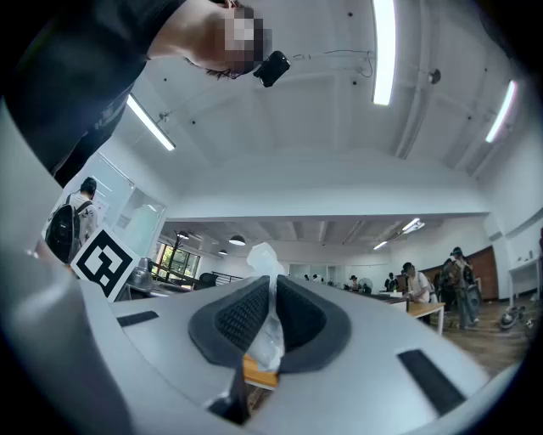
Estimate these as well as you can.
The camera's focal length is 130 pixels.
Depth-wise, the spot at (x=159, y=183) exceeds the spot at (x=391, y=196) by 0.83 m.
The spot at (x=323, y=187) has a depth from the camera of 2.13 m.
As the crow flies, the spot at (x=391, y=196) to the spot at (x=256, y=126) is 2.69 m.
